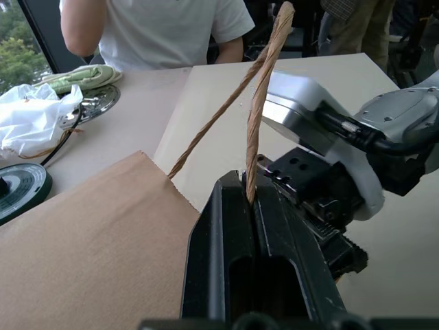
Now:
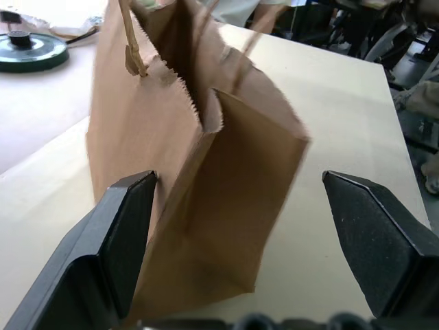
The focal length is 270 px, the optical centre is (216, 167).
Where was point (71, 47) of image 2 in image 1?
[49, 165]
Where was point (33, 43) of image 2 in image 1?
[9, 184]
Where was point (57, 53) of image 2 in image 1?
[41, 185]
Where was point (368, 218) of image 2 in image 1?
on the gripper
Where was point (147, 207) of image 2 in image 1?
on the gripper
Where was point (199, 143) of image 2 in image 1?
moved
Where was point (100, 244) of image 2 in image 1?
on the gripper
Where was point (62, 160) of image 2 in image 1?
out of view
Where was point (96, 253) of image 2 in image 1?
on the gripper
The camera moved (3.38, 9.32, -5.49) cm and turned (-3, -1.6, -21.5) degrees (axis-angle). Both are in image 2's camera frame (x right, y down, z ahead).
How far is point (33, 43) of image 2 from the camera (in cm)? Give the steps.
Match in image 1: (9, 184)
Lens distortion: small
Corrected for the turn = (9, 184) rotated by (3, 1.6, 21.5) degrees = (30, 96)
Parallax in y = 96 − 43 = 53 px
Pixels from centre = 96 − 167 = -71 px
Depth = (focal length × move down − pixels from centre × move ahead) ÷ parallax = (270 × 9.32 − (-71) × (-5.49)) ÷ 53 = (2516.4 − 389.79) ÷ 53 = 2126.61 ÷ 53 = 40.1 cm
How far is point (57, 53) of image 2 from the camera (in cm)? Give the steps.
Match in image 1: (41, 185)
Lens distortion: small
Corrected for the turn = (41, 185) rotated by (3, 1.6, 21.5) degrees = (59, 108)
Parallax in y = 108 − 53 = 55 px
Pixels from centre = 108 − 167 = -59 px
Depth = (focal length × move down − pixels from centre × move ahead) ÷ parallax = (270 × 9.32 − (-59) × (-5.49)) ÷ 55 = (2516.4 − 323.91) ÷ 55 = 2192.49 ÷ 55 = 39.9 cm
